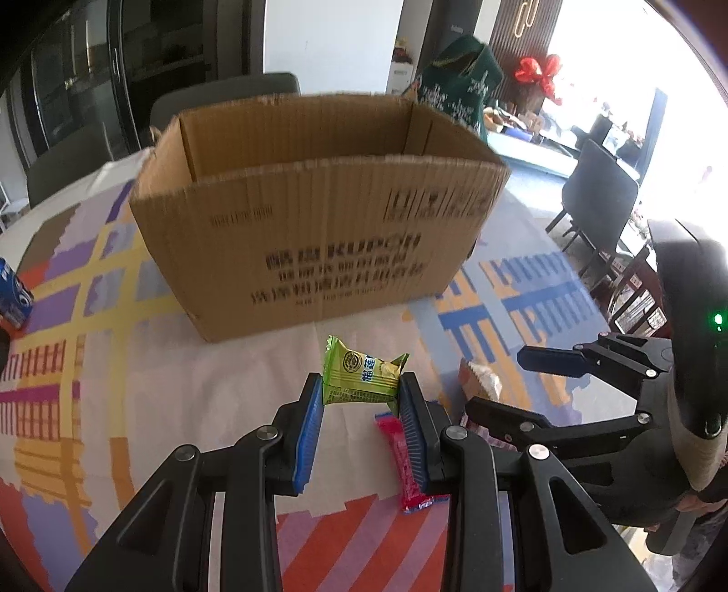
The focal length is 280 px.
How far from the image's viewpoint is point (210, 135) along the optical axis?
0.609ft

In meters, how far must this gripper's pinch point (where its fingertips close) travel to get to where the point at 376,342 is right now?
0.109

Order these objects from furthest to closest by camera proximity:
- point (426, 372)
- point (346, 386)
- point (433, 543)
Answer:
point (426, 372) → point (433, 543) → point (346, 386)

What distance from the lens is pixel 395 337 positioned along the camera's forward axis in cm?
24.4

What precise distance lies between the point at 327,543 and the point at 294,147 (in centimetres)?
33.3

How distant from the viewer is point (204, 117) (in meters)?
0.169

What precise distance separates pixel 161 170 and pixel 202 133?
8.1 centimetres

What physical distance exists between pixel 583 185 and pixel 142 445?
5.223ft

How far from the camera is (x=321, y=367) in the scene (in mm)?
220

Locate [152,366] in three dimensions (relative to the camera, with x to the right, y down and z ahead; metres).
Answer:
(-0.185, 0.050, 0.194)

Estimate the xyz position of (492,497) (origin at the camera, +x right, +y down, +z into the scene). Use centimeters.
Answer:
(3.1, 4.4, 4.9)

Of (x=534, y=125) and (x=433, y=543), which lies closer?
(x=433, y=543)

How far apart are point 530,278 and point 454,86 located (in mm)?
276

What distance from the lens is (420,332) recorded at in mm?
250

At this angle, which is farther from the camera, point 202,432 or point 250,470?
point 202,432

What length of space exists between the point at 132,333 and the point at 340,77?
1356 mm

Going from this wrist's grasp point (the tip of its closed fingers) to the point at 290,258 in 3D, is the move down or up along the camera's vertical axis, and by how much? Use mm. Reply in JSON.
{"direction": "up", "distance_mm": 65}

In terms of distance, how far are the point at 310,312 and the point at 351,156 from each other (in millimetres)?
166

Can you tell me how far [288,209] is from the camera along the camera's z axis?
130mm

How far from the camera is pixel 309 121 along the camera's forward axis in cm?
21.0

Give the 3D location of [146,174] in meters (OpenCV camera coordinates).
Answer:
(-0.118, -0.074, 0.106)

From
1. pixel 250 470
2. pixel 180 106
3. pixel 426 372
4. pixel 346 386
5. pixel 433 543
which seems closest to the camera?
pixel 250 470

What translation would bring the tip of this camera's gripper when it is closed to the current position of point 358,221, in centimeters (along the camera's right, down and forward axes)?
(-0.1, -8.5, 2.2)

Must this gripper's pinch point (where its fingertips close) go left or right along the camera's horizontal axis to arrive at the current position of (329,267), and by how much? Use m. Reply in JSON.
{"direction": "left", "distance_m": 0.020}

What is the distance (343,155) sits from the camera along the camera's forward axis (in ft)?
0.830

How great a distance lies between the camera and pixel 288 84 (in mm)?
467

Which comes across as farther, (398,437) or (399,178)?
(398,437)
